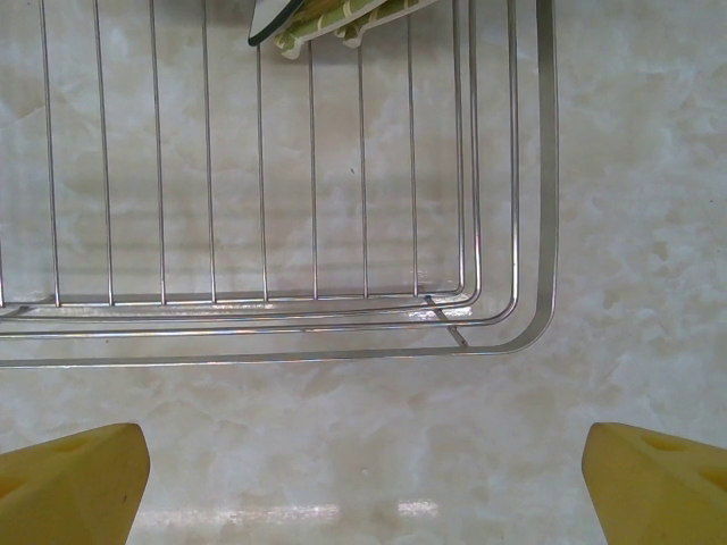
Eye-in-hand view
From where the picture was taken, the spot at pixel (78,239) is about 11.0in away.
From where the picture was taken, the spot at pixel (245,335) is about 11.4in away.
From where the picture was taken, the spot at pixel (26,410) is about 11.1in away.
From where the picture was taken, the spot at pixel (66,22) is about 10.9in away.
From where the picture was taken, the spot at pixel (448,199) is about 11.6in away.
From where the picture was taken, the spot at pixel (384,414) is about 11.6in away.
